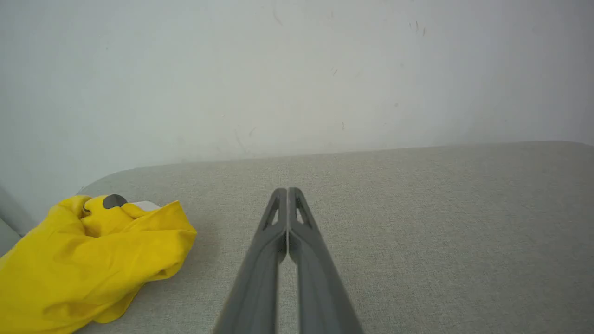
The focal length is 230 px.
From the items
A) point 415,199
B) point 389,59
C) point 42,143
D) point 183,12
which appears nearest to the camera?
point 415,199

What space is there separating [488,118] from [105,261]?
80.8 centimetres

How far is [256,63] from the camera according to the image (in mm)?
487

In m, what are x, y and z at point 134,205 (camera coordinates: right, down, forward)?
(-0.156, 0.042, 0.223)

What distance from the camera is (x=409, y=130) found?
597 mm

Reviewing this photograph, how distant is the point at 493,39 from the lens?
0.480 metres

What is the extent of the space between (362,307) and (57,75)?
0.709 meters

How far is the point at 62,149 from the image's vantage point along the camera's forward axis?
0.580 meters

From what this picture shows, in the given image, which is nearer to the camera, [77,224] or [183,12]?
[77,224]

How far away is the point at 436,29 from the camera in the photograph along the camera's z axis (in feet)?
1.528

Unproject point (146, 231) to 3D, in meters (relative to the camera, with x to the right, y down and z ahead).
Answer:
(-0.135, 0.063, 0.208)

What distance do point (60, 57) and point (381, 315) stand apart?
0.714 m

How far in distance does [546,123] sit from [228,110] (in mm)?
870

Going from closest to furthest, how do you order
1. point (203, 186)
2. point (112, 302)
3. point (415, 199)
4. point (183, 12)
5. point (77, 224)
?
point (112, 302), point (77, 224), point (415, 199), point (203, 186), point (183, 12)

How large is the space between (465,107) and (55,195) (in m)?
1.181

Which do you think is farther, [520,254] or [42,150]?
[42,150]

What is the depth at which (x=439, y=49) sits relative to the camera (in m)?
0.488

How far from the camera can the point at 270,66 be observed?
492mm

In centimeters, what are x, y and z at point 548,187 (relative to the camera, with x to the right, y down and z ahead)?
(37.9, 3.7, 32.2)

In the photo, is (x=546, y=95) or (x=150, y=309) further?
(x=546, y=95)

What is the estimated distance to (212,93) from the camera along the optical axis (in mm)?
519

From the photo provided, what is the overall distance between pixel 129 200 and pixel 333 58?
0.463 metres

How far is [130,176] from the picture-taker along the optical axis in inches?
17.09
